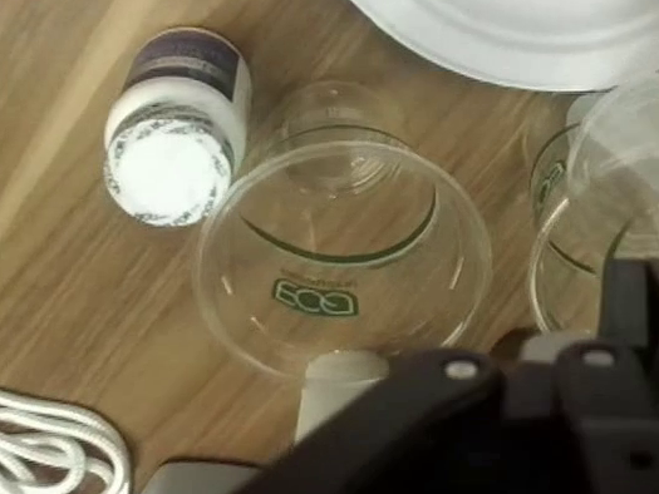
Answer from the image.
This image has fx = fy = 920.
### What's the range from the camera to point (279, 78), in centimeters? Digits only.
38.0

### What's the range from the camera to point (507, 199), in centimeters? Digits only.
41.3

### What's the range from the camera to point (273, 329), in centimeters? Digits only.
44.6

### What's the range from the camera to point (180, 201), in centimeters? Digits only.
31.3

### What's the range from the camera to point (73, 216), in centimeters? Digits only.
41.2

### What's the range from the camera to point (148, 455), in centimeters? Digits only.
48.4

